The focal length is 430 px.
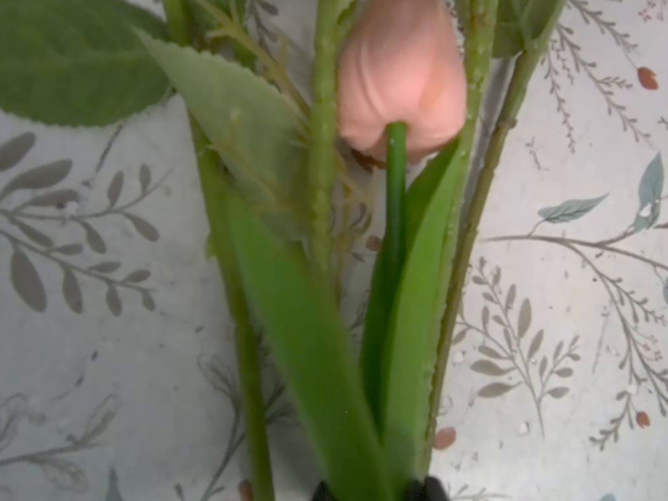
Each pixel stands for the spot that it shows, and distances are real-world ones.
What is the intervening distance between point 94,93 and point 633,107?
0.554ft

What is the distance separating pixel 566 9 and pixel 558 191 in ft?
0.195

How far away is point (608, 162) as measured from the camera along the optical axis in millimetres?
141

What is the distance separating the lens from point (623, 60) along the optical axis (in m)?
0.145

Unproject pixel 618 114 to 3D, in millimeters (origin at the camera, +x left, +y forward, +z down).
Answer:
(-101, 143, -45)

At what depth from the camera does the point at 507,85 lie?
13.5cm

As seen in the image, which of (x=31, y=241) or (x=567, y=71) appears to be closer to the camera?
(x=31, y=241)

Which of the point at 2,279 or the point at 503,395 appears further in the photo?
the point at 503,395

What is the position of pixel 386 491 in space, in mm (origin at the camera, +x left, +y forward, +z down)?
(-10, 80, 43)

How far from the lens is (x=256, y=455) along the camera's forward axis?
0.114 meters

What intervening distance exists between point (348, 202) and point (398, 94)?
3.6 centimetres

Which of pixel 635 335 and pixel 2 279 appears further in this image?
pixel 635 335

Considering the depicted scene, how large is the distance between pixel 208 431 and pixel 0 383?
0.047 m

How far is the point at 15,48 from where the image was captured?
0.109m

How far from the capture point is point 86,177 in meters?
0.112

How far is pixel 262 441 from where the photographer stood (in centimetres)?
11.5

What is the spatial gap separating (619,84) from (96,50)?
16.2 cm

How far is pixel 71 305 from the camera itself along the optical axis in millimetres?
110

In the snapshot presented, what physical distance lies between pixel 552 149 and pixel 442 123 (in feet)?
0.219

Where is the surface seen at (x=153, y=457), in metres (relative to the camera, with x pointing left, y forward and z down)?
(0.044, 0.111, 0.048)

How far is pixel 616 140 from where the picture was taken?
14.2 centimetres
